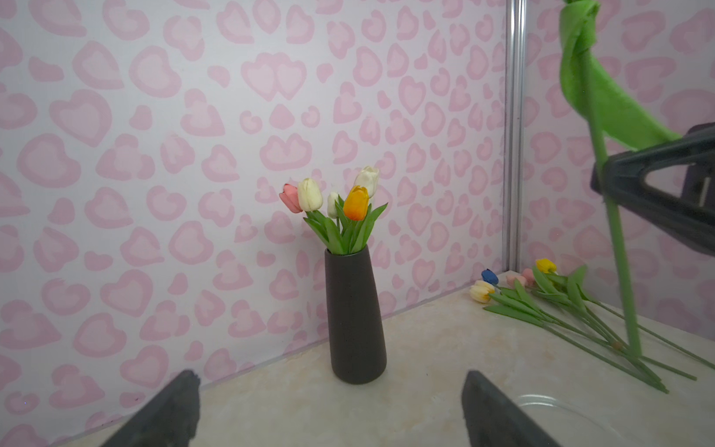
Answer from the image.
Is the point at x=200, y=46 less than 60 cm from the camera?
a. Yes
b. No
=> a.
Checking: how far is the point at x=318, y=28 from the point at x=204, y=85?
a. 5.5 cm
b. 11.4 cm
c. 23.7 cm
d. 2.6 cm
=> c.
Camera-wise, the point at x=38, y=8 or the point at x=318, y=28, which is closer?
a. the point at x=38, y=8
b. the point at x=318, y=28
=> a.
Determine the distance from the point at x=38, y=8 to the point at x=200, y=46.
a. 41.8 cm
b. 14.4 cm
c. 20.5 cm
d. 29.3 cm
=> c.
